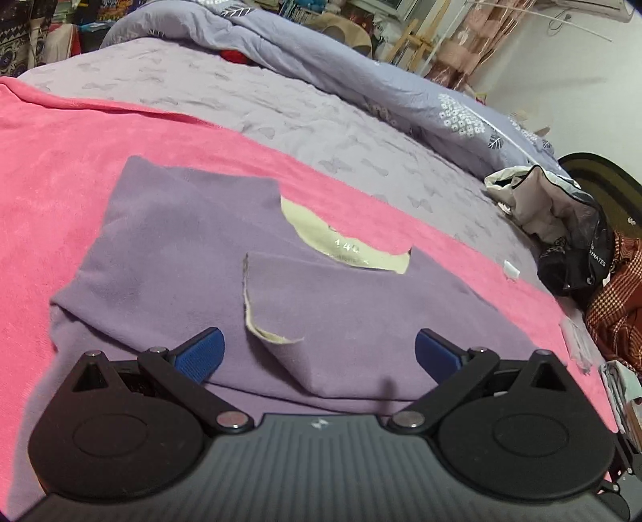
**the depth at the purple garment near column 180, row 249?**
approximately 170 mm

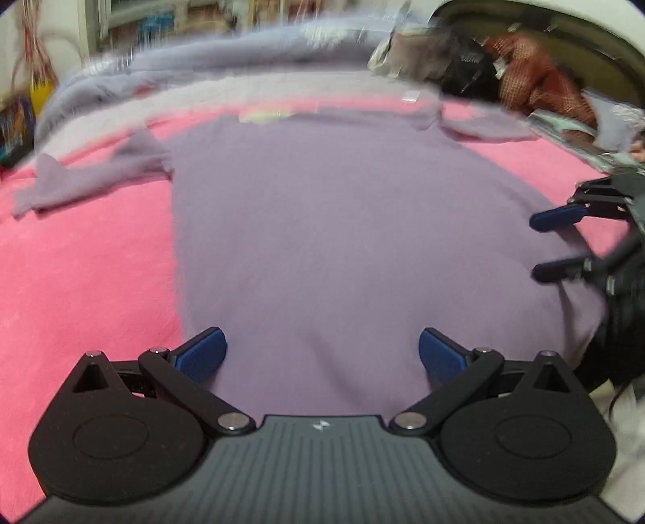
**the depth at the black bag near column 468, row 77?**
approximately 653 mm

